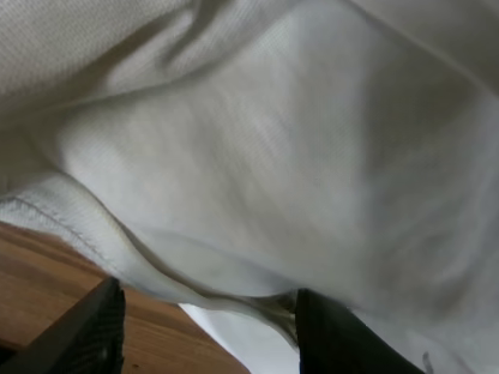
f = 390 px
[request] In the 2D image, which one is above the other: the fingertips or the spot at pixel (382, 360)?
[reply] the fingertips
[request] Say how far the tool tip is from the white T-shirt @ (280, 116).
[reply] 5.1 cm
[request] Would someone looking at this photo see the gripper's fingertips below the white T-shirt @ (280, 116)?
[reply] yes
